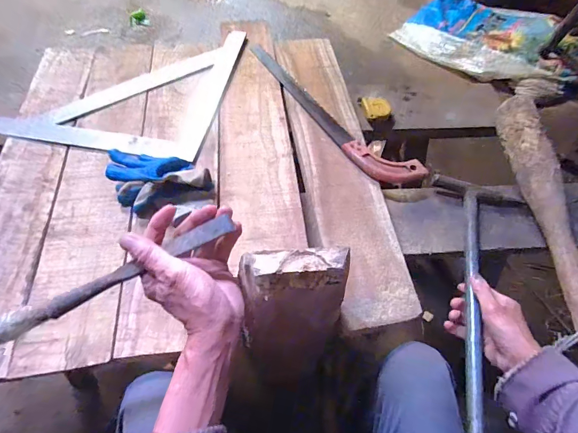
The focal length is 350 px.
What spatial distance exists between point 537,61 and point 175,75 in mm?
1576

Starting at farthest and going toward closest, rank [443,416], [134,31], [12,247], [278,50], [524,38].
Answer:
1. [134,31]
2. [524,38]
3. [278,50]
4. [12,247]
5. [443,416]

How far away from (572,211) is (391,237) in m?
0.402

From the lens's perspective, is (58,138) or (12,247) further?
(58,138)

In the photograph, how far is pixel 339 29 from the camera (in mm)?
1850

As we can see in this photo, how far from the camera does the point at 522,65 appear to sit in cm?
147.9

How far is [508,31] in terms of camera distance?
1658mm

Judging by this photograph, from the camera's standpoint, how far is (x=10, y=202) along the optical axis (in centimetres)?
58.2

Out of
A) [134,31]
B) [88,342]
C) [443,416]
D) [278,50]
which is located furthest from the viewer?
[134,31]

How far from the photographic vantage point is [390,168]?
0.624m

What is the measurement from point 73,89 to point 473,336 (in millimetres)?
852

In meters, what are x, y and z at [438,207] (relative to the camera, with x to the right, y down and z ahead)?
(0.270, -0.017, 0.631)

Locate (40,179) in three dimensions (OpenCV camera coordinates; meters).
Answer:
(-0.419, -0.063, 0.608)

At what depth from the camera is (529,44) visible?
1.542 m

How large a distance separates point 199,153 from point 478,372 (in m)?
0.557

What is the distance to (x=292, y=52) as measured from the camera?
2.689 feet

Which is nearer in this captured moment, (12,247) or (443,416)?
(443,416)

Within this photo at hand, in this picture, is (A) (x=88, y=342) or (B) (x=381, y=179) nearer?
(A) (x=88, y=342)

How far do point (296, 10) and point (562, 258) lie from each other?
1.833 meters

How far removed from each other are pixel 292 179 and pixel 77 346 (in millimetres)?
399

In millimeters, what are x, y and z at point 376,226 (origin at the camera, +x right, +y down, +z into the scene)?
(144, 16, 576)

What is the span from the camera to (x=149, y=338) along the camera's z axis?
0.478 m

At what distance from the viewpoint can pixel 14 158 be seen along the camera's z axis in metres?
0.629
